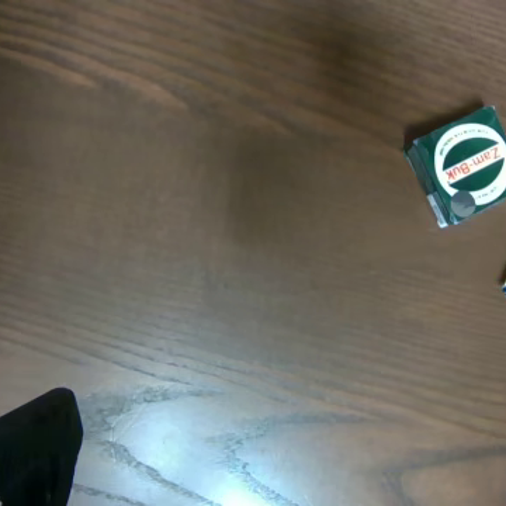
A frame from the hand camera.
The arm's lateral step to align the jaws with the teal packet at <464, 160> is 11.4 cm right.
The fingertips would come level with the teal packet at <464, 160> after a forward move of 23.1 cm.
